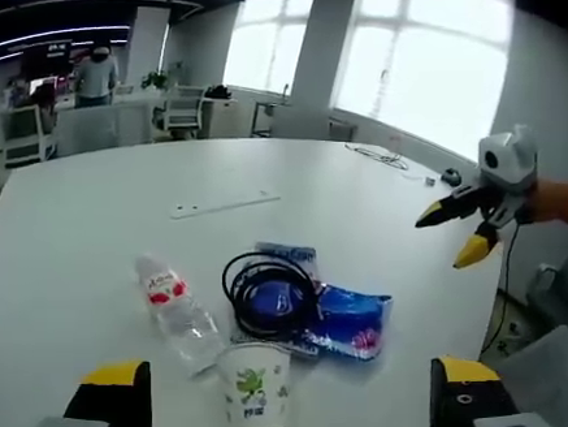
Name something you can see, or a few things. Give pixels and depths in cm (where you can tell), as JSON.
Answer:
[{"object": "broad white table", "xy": [61, 219], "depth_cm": 42.8}, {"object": "clear plastic water bottle", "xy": [176, 309]}, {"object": "printed paper cup", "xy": [255, 391], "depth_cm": 18.9}]

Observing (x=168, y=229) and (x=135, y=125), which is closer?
(x=168, y=229)

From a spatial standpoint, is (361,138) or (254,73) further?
(254,73)

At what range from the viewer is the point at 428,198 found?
1.050 meters

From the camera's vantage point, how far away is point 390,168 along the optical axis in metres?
1.399

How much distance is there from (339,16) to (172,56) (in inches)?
176.71

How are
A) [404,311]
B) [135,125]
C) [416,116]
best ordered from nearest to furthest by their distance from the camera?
[404,311]
[135,125]
[416,116]

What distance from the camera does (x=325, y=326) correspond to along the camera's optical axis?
0.307 meters

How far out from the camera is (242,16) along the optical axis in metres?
3.788

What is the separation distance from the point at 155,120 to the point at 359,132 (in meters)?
2.390

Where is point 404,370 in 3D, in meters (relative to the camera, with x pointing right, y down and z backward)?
(0.158, 0.200, -0.288)

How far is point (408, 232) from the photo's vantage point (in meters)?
0.684

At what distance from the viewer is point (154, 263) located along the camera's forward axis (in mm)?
324

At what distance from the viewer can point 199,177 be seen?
0.725m

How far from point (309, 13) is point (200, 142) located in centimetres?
293.7

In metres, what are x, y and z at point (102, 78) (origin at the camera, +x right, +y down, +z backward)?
(-1.676, -1.301, -1.904)

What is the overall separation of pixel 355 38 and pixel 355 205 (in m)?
2.719

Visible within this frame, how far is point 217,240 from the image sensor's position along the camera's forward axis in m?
0.479
